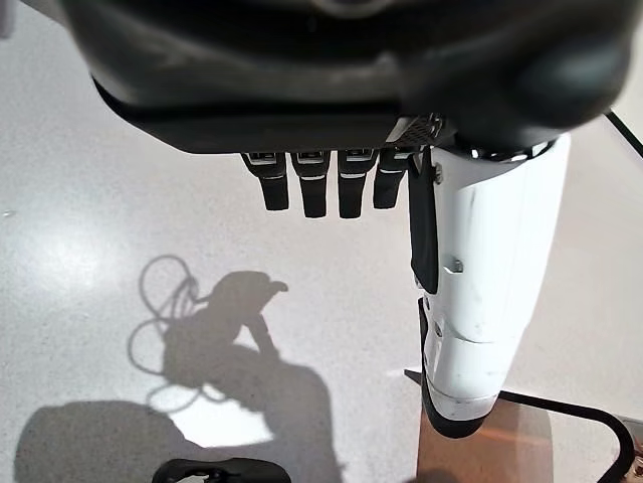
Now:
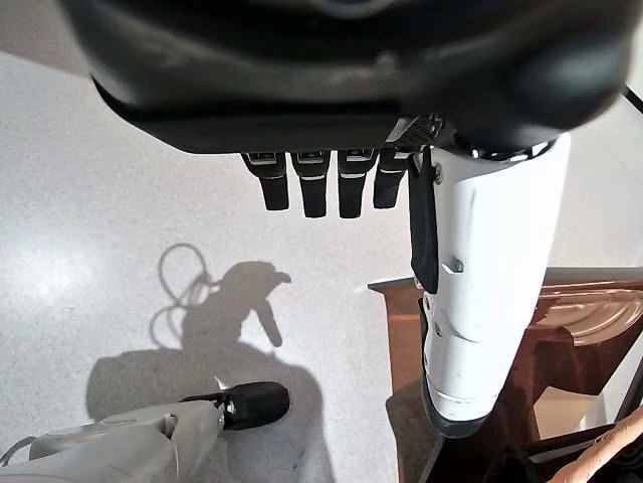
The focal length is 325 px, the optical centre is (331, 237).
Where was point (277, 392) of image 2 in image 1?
[278, 479]
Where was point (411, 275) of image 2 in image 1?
hidden
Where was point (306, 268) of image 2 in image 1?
[340, 333]
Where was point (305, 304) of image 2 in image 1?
[331, 375]
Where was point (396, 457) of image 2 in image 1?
out of view
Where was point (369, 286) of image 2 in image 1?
[404, 371]
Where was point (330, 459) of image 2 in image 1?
out of view
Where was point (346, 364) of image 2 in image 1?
[360, 461]
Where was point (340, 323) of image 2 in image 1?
[364, 408]
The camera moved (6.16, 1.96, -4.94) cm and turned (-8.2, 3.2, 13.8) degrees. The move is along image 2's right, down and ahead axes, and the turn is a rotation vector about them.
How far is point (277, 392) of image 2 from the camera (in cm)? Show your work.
In image 1: (278, 479)
Lens distortion: small
Corrected for the turn = (278, 479) rotated by (8.2, -3.2, -13.8) degrees = (314, 422)
Disparity in x = 314 − 277 = 37 px
Pixels from centre = 314 − 331 = -17 px
Depth = (focal length × move right − pixels from centre × move ahead) / disparity = (325 × 6.16 − (-17) × (-4.94)) / 37 = (2002 − 83.98) / 37 = 1918.02 / 37 = 51.8 cm
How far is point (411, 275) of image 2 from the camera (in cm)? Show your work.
In image 1: hidden, so can't triangulate
Depth by eye ≈ 69.3 cm
